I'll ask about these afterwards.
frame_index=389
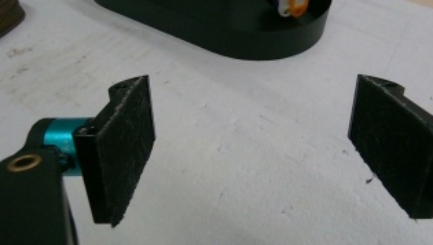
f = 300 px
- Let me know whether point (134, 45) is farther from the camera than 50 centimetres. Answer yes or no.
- no
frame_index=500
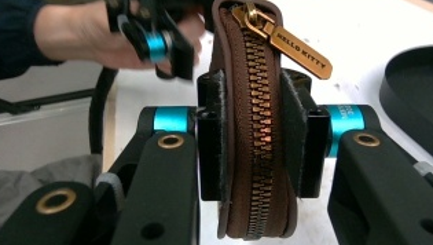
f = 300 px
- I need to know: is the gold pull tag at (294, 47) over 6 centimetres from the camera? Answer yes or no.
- yes
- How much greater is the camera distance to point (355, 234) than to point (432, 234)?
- 2.5 centimetres
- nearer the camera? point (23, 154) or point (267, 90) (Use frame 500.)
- point (267, 90)
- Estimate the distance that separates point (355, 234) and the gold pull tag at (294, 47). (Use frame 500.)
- 6.7 centimetres
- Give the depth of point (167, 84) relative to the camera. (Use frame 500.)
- 38.6 centimetres
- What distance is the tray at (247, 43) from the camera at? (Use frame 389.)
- 25.4 centimetres
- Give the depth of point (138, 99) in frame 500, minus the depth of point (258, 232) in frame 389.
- 20.0 centimetres
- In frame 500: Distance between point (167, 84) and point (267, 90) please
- 29.7 centimetres
